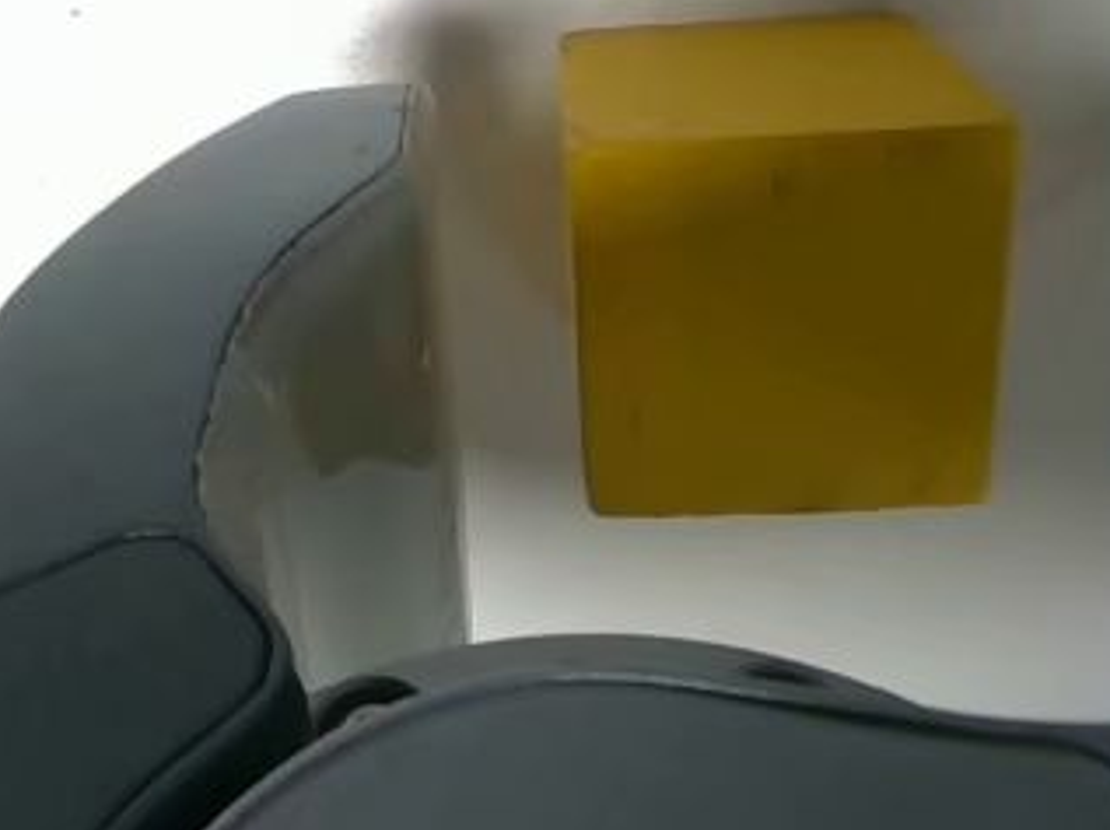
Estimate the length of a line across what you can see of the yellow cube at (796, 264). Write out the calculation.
Actual span ≈ 3.8 cm
Opposite edges: (571, 271), (1009, 259)
Span in pixels = sqrt((1009 - 571)^2 + (271 - 259)^2) = 438 px
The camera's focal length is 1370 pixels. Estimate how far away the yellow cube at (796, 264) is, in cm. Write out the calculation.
Depth = focal length * actual span / span in pixels = 1370 * 3.8 / 438 = 11.9 cm
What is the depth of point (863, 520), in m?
0.178
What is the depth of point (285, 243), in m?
0.097
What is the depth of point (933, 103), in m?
0.120
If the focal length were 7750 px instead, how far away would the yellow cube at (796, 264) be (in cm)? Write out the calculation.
Depth = focal length * actual span / span in pixels = 7750 * 3.8 / 438 = 67.2 cm
